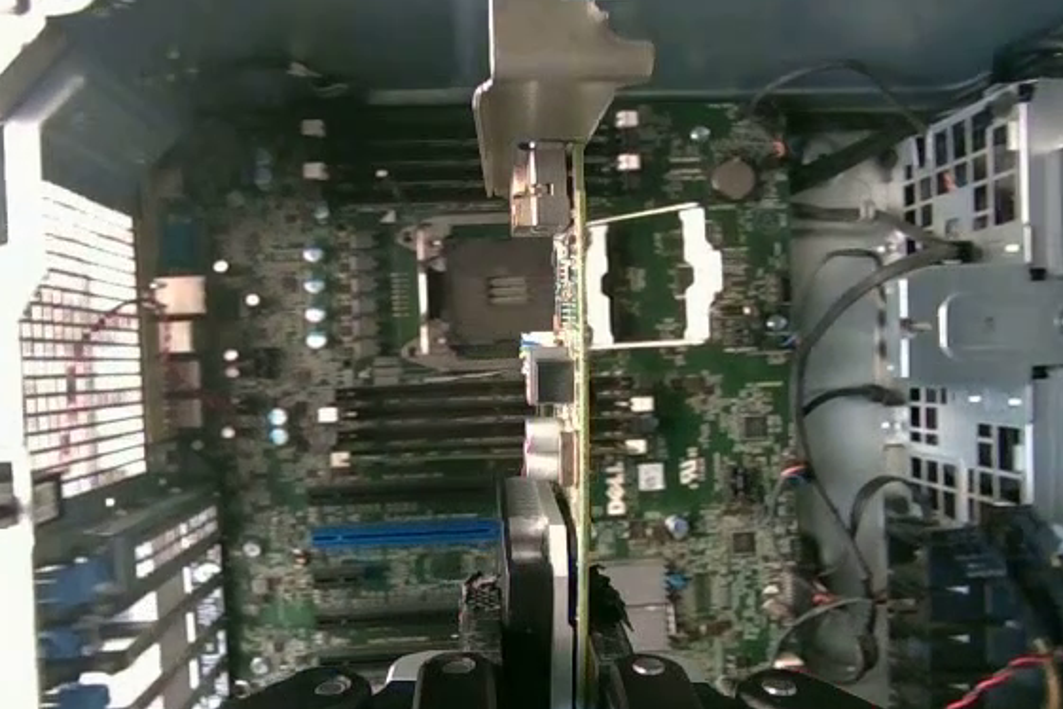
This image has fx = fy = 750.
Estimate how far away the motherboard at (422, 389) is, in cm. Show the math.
True span ≈ 28.5 cm
Edge pixels: (202, 393), (784, 383)
Apparent span = √((784 - 202)² + (393 - 383)²) = 582 px
Distance from the camera = focal length · true span / apparent span = 750 · 28.5 / 582 = 36.7 cm
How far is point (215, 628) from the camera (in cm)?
34.9
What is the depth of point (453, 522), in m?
0.367
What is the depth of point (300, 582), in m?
0.367
